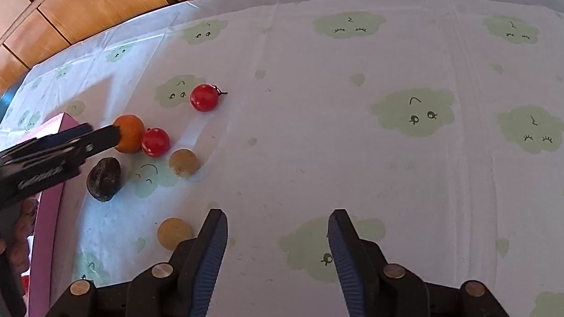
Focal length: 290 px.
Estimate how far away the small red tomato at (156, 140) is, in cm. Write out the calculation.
Real size ≈ 2.6 cm
Edge pixels: (156, 128), (156, 157)
Apparent size = 157 - 128 = 29 px
Depth = focal length * real size / apparent size = 290 * 2.6 / 29 = 26.0 cm
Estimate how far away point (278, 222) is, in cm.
19.1
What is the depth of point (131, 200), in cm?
23.9
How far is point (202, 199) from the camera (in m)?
0.217
